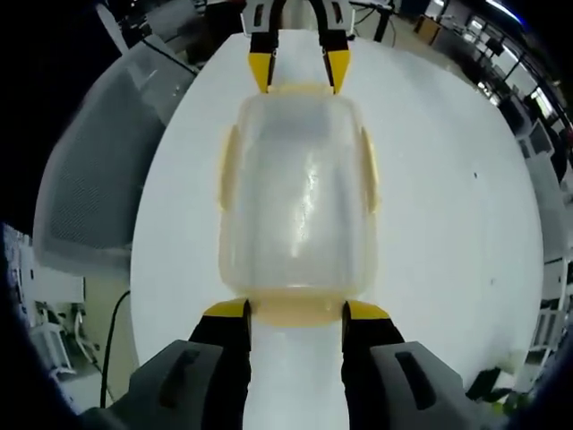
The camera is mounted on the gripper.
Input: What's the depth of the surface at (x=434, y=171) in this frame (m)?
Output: It's about 0.234 m away.
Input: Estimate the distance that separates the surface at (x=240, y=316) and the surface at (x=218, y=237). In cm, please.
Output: Roughly 13.6 cm.
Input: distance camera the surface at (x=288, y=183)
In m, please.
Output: It's roughly 0.188 m from the lens.
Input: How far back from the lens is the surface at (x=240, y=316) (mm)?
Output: 86 mm or so.
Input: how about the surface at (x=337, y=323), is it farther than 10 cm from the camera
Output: yes
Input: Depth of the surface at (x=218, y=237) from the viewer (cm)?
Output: The depth is 20.5 cm.
